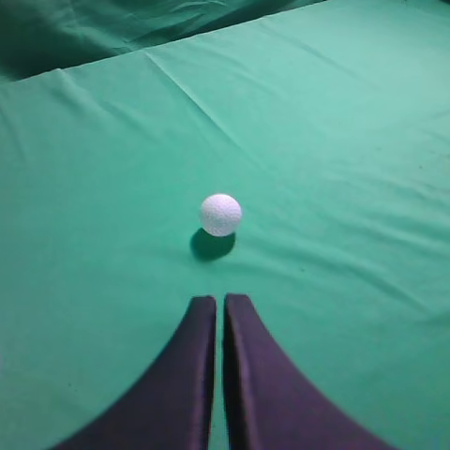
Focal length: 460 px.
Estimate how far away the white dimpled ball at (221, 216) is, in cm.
42.7
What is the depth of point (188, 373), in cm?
8.0
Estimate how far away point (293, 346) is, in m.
0.361
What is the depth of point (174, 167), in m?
0.520
